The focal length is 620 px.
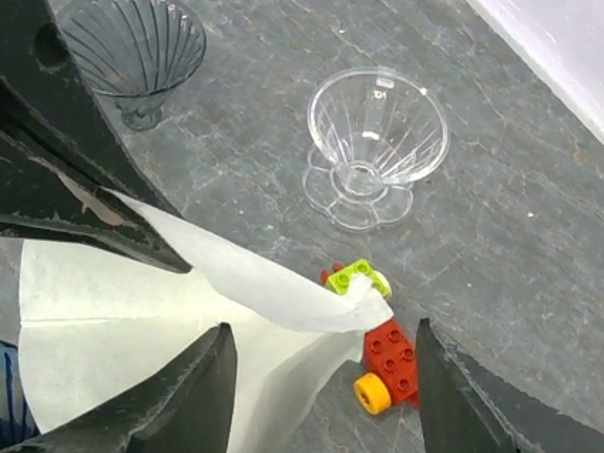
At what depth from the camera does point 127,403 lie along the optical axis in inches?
3.72

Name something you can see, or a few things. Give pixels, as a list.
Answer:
- smoky glass dripper (134, 51)

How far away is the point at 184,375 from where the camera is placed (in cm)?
10.7

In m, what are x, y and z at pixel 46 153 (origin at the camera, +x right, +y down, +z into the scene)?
(-0.049, -0.014, 0.123)

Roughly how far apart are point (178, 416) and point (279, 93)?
49.3cm

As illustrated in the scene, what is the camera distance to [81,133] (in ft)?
0.421

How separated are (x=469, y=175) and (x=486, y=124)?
0.215 ft

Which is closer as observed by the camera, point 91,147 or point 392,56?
point 91,147

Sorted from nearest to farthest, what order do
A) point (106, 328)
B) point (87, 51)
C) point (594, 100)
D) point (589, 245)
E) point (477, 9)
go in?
point (106, 328) → point (87, 51) → point (589, 245) → point (594, 100) → point (477, 9)

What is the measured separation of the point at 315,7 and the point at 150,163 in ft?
0.797

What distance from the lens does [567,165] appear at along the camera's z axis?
564 mm

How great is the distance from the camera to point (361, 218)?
1.657 feet

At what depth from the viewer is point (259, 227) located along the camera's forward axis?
1.606 ft

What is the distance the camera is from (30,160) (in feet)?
0.389

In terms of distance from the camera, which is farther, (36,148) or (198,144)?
(198,144)

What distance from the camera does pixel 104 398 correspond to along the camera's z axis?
17.5 cm

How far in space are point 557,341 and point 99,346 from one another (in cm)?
39.5

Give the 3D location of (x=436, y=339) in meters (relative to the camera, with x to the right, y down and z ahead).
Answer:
(0.029, 0.024, 0.129)
